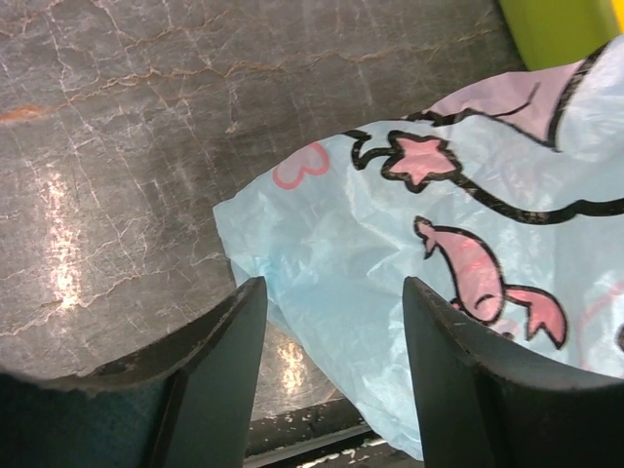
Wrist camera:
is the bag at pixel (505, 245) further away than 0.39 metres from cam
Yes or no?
no
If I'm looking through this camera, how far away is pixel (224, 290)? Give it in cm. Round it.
22 centimetres
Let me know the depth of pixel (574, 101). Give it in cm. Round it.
13 centimetres
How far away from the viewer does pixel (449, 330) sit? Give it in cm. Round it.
9 centimetres
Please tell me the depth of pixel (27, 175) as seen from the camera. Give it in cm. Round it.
19 centimetres
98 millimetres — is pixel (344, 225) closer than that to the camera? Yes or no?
no
